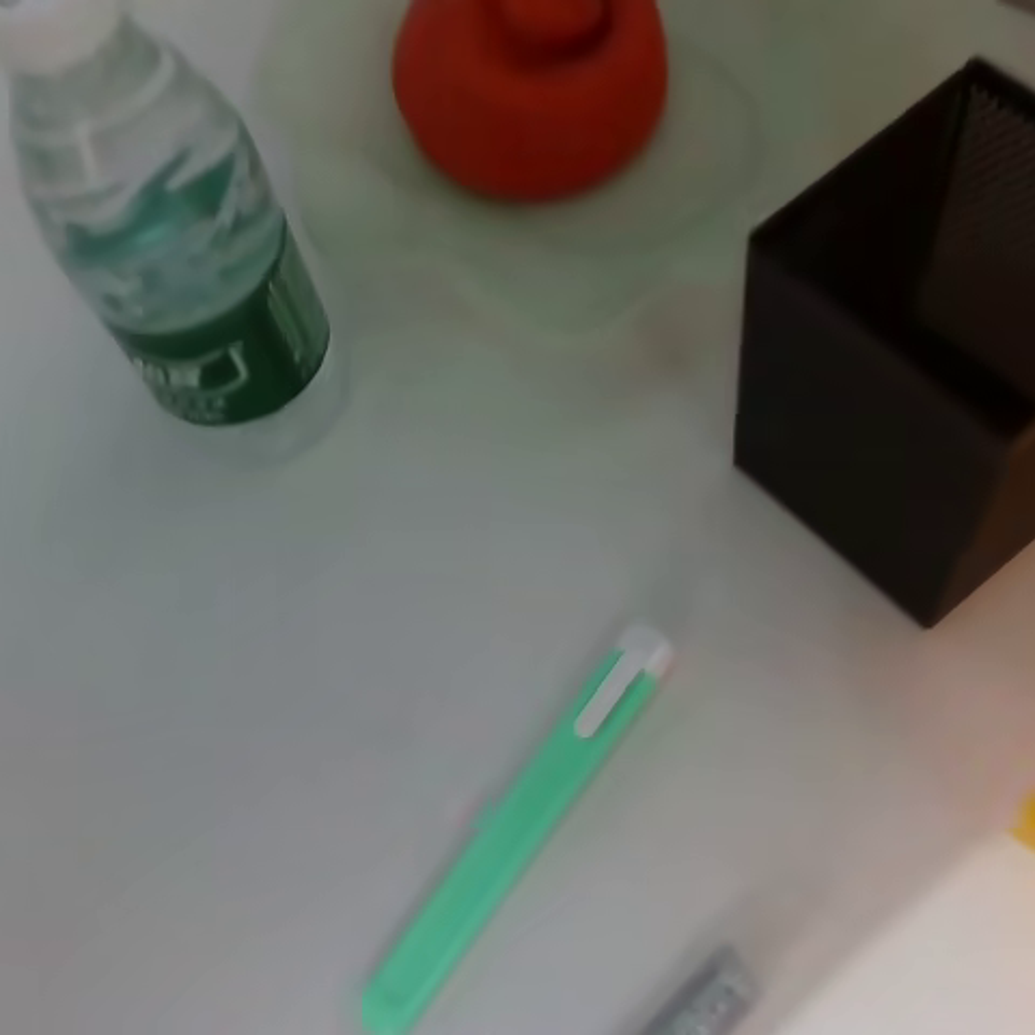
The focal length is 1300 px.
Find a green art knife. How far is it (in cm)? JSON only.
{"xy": [520, 829], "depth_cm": 34.4}
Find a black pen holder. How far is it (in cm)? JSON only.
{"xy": [915, 432], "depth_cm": 28.4}
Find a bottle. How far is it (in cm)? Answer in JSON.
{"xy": [164, 246], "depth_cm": 31.6}
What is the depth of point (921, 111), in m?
0.29
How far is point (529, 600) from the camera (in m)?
0.37
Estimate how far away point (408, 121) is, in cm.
41.5
